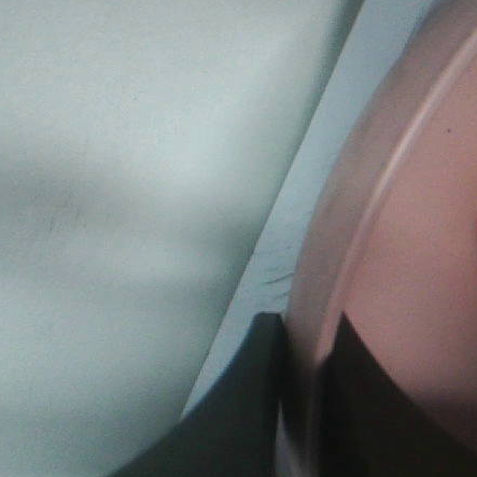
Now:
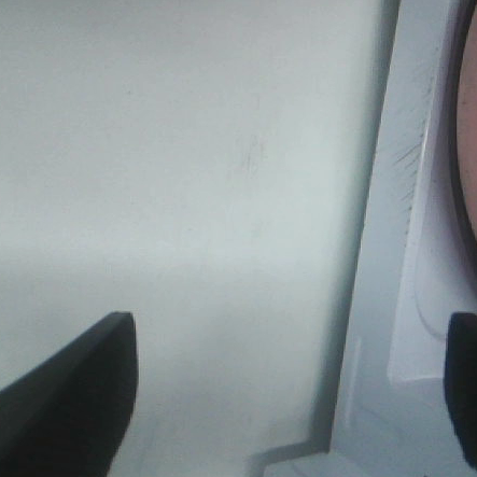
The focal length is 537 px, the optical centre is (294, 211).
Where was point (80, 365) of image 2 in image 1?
on the gripper
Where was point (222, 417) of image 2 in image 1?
out of view
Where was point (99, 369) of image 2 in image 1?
on the gripper
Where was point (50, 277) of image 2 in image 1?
out of view
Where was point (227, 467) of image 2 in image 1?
out of view
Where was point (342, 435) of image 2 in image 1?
out of view
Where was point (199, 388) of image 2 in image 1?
out of view
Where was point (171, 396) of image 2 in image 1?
out of view
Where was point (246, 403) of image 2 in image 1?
out of view
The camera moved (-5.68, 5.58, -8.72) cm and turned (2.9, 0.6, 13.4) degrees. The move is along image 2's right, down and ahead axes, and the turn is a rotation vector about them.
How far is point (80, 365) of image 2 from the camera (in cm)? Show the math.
Same point in image 1: it moves with the camera, so can't triangulate
Depth ≈ 9.1 cm
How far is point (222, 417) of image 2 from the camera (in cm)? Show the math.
Same point in image 1: out of view, so can't triangulate
Depth ≈ 23.4 cm
